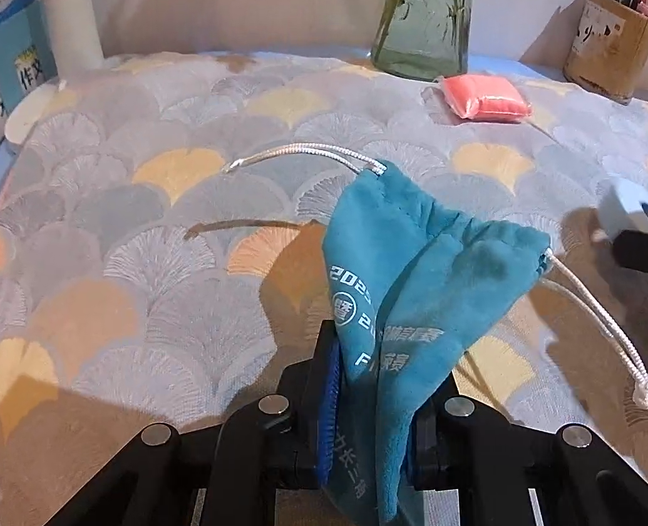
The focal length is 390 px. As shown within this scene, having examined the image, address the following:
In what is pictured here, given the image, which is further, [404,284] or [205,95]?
[205,95]

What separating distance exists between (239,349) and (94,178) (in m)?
0.143

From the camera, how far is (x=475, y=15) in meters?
0.325

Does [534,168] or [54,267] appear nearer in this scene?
[54,267]

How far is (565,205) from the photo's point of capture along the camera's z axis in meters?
0.195

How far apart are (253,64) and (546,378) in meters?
0.314

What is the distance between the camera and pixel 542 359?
0.137 m

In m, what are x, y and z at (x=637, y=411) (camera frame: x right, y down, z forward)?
(0.132, 0.069, 0.116)

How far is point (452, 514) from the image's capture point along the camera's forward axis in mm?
102

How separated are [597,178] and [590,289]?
0.109 m

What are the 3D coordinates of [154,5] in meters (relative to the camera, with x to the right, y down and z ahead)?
(-0.176, -0.246, 0.291)

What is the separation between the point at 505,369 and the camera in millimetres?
136

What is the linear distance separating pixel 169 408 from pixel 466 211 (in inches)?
6.51

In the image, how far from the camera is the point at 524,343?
0.466 ft

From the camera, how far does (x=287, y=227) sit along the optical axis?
0.179 metres

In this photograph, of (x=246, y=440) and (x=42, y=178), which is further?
(x=42, y=178)

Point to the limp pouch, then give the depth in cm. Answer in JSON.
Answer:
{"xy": [407, 291], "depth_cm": 11.7}

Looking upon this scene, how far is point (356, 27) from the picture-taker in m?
0.333
